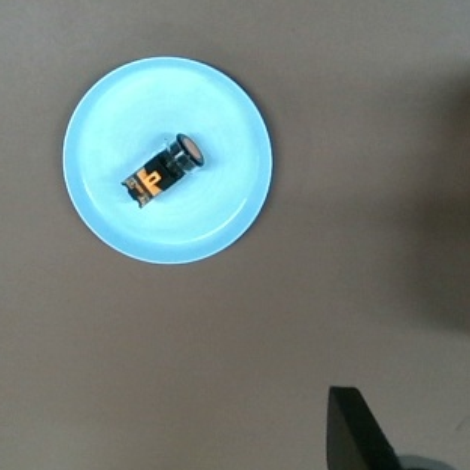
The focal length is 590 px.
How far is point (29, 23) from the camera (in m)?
0.514
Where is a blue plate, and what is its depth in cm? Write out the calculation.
Pixel: (152, 100)
Endpoints: (64, 160), (271, 160)
Apparent size = 271 - 64 = 207 px
True size ~ 18.6 cm
Depth = focal length * true size / apparent size = 590 * 18.6 / 207 = 53.0 cm
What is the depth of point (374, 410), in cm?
58.3
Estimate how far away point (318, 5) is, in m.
0.496
